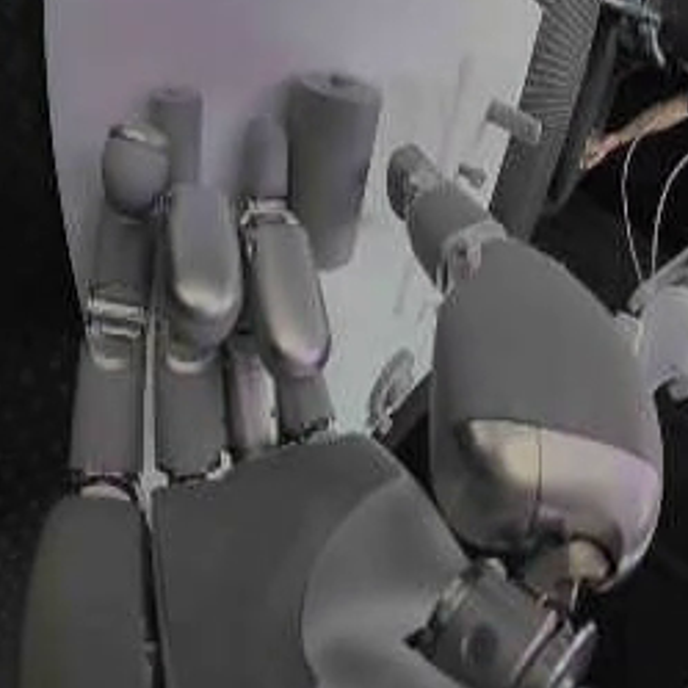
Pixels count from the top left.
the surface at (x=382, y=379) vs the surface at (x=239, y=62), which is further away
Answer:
Ranking the surface at (x=382, y=379) and the surface at (x=239, y=62) by depth, the farther comes out as the surface at (x=382, y=379).
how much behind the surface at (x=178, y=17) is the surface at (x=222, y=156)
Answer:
Along the optical axis, the surface at (x=222, y=156) is offset behind the surface at (x=178, y=17) by 3.8cm.
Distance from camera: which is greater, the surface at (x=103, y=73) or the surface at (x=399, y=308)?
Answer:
Comparing the surface at (x=103, y=73) with the surface at (x=399, y=308), the object at greater depth is the surface at (x=399, y=308).
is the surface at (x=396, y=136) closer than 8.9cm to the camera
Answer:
No.
